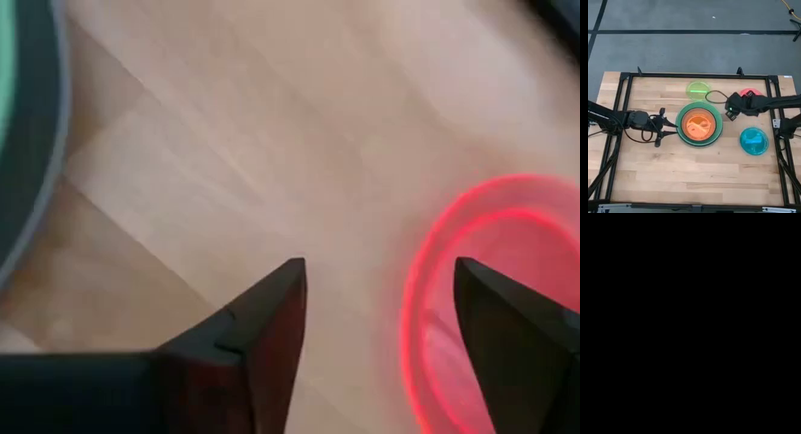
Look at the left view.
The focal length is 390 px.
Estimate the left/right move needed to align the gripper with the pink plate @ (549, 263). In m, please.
Right: 0.102 m.
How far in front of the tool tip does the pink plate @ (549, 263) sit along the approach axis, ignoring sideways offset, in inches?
3.8 in.
